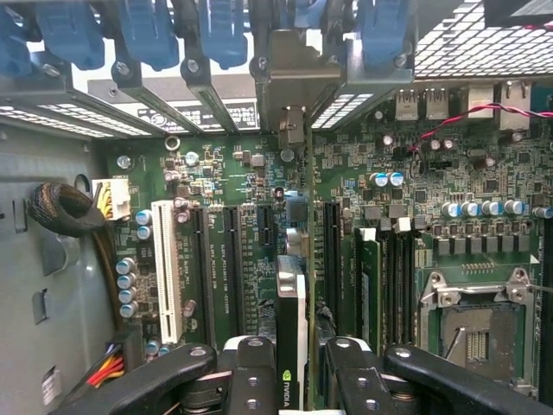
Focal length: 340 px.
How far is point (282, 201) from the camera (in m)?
0.21
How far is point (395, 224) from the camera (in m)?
0.20
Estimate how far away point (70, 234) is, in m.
0.15
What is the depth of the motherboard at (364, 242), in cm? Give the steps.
Actual size: about 27.5 cm
Endpoints: (116, 222), (543, 258)
Apparent size = sqrt((543 - 116)^2 + (258 - 222)^2) = 429 px
Distance = focal length * actual size / apparent size = 340 * 27.5 / 429 = 21.8 cm
